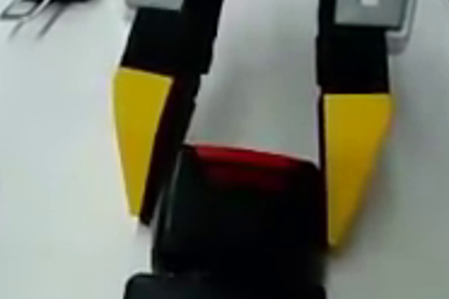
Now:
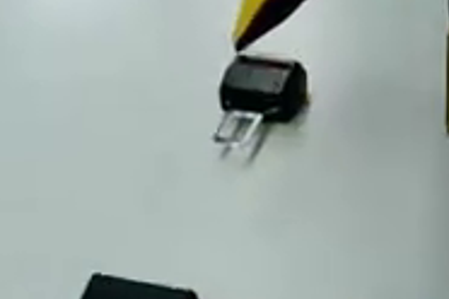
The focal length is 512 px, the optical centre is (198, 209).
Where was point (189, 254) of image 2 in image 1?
out of view
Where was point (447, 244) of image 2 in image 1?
[262, 95]
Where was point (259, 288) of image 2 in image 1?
[36, 150]
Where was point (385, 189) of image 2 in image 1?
hidden
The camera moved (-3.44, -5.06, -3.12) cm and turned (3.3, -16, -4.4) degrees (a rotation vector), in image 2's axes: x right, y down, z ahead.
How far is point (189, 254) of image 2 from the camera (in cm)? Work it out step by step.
Same point in image 1: out of view, so can't triangulate
Depth by eye ≈ 25.3 cm
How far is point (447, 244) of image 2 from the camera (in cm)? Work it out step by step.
Same point in image 1: (262, 95)
Lens distortion: too large to triangulate
Depth by eye ≈ 23.5 cm
